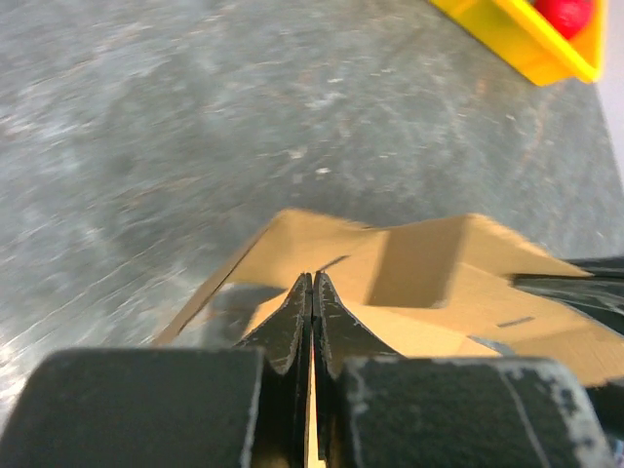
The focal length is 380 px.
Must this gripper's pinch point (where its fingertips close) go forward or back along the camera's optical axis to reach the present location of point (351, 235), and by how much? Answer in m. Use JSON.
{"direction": "forward", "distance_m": 0.034}

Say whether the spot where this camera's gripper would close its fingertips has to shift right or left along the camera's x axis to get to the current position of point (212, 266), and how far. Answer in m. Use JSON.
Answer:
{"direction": "left", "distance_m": 0.066}

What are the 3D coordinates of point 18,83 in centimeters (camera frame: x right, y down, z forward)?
(-15.8, -8.0, 19.9)

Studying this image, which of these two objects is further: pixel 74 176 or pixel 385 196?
pixel 385 196

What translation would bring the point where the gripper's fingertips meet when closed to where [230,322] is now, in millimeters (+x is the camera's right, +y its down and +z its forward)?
(-55, 38, 101)

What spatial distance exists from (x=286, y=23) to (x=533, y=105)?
33.1 centimetres

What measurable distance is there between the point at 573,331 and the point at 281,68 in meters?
0.31

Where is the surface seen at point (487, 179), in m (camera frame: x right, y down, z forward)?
(0.177, -0.058, 0.399)

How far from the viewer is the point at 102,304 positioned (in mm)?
213

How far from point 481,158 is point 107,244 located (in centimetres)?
35.1

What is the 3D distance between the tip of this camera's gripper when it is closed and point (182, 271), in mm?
119

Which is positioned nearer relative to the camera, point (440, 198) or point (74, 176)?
point (74, 176)

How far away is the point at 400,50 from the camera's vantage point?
0.35 meters

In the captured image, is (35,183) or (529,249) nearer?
(529,249)

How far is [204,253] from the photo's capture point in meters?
0.24

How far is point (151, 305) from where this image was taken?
8.90 inches

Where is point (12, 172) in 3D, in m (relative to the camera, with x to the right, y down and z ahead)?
(-0.158, -0.032, 0.196)

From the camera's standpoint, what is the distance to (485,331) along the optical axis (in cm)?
33.2

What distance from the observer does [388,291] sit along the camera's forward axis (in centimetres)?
17.1

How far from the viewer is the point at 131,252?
0.22 meters

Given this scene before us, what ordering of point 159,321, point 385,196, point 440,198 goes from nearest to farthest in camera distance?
1. point 159,321
2. point 385,196
3. point 440,198

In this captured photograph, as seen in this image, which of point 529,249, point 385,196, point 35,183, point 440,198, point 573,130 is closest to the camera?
point 529,249

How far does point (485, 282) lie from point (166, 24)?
253 millimetres

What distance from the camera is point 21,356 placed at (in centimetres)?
19.3

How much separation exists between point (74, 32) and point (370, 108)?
213mm

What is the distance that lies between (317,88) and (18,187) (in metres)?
0.20

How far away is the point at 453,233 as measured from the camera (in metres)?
0.15
